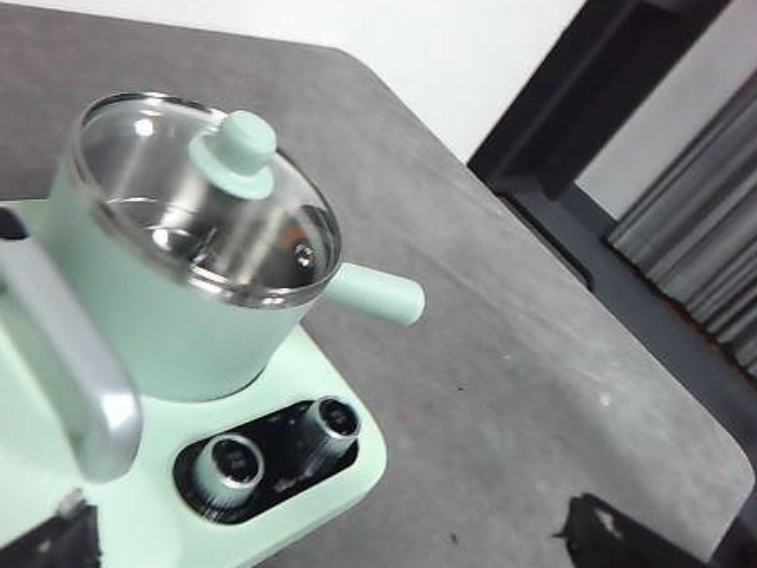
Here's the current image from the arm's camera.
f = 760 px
the lid gripper-relative location: Left: 80 mm, up: 9 mm, forward: 301 mm
lateral gap to the knob near (226, 473): Left: 56 mm
